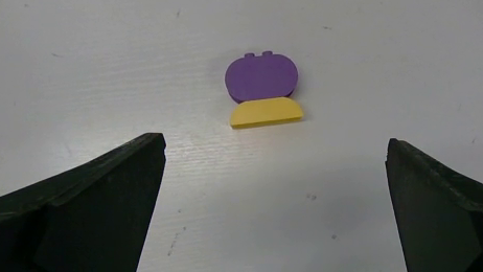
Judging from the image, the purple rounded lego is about 6 cm long.
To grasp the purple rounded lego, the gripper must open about 4 cm.
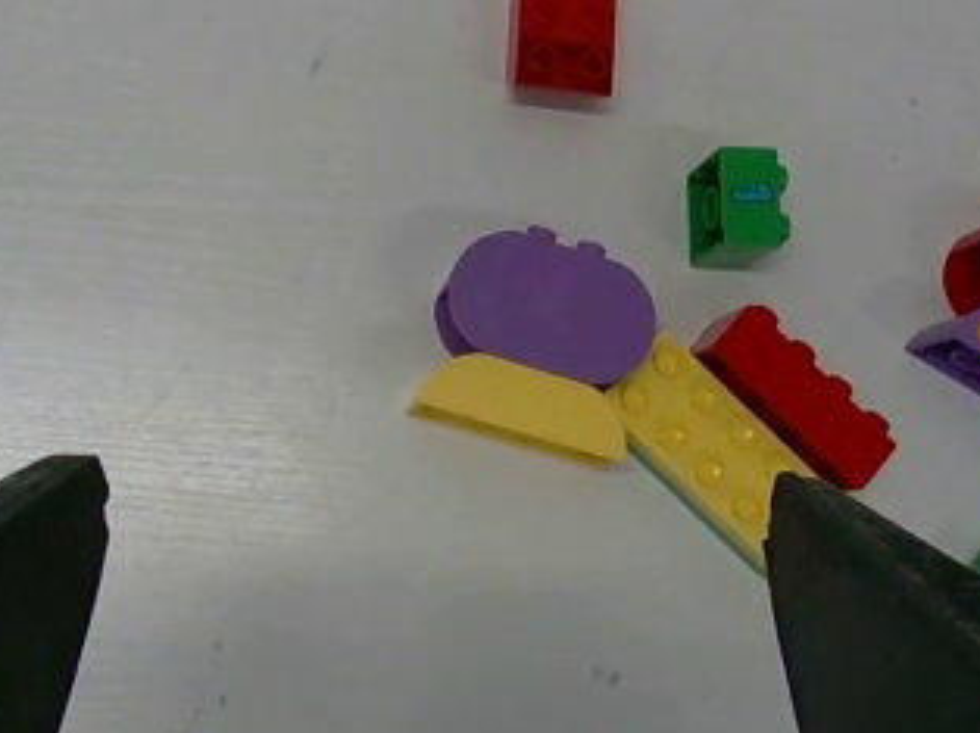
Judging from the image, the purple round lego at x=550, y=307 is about 6 cm long.
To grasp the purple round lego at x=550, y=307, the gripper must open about 4 cm.
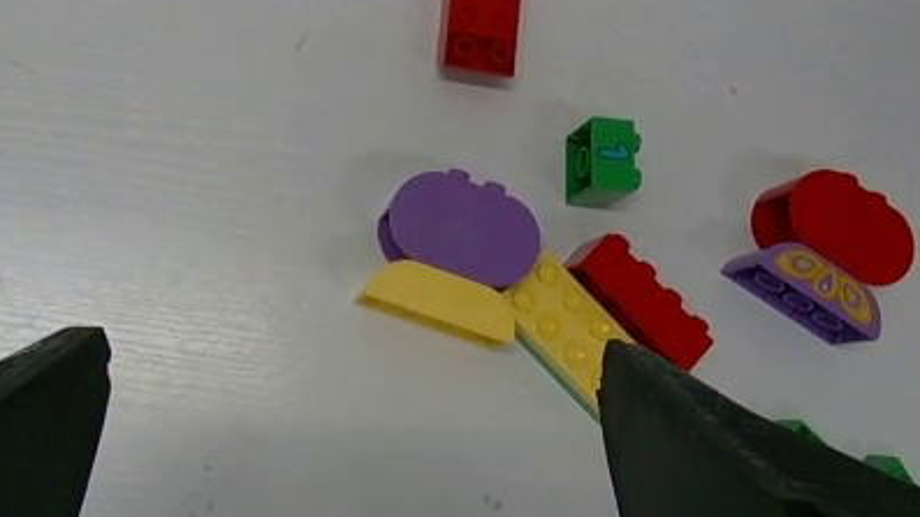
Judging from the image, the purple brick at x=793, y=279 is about 6 cm long.
